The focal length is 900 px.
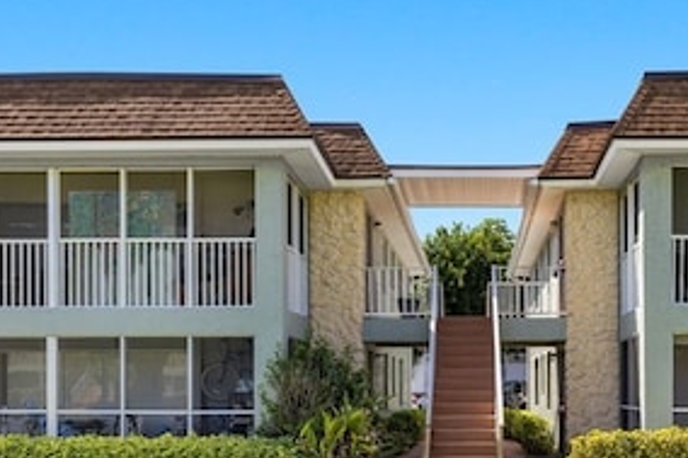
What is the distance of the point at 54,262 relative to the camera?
15851mm

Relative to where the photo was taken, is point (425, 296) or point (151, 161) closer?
point (151, 161)

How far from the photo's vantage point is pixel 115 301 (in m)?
15.8

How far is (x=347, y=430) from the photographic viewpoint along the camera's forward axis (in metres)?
13.9

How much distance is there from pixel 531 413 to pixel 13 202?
49.7ft

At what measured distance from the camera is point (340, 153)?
18.1m

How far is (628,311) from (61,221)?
10.3m

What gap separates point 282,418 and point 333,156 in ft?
18.7

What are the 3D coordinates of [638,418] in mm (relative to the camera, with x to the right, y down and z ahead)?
(5334, 3418, 15610)

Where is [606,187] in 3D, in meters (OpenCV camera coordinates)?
(5.20, -0.82, 17.48)

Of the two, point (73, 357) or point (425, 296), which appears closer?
point (73, 357)

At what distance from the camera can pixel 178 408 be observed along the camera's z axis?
54.3 ft

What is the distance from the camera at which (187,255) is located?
1564cm

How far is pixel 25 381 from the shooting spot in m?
17.2

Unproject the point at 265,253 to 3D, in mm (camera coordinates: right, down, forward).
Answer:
(-1248, 432, 15226)

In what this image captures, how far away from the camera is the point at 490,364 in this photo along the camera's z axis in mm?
17318

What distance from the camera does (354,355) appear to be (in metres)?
18.0

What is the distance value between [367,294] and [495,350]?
3156 millimetres

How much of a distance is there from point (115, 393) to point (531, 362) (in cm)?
1661

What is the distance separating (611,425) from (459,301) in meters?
34.8
